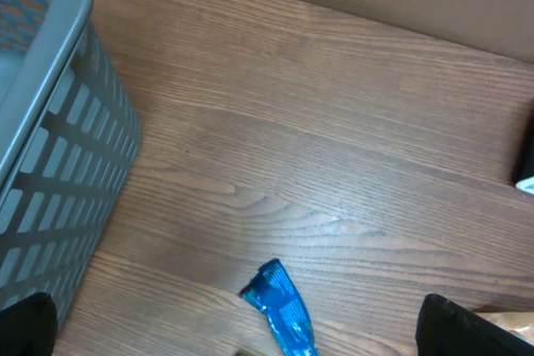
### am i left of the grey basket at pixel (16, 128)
No

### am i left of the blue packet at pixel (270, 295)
Yes

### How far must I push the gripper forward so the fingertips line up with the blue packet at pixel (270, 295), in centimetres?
About 22.2 centimetres

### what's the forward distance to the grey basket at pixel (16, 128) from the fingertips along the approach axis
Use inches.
About 2.7 inches

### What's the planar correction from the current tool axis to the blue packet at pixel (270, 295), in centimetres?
4.4 centimetres right; 19.9 centimetres down

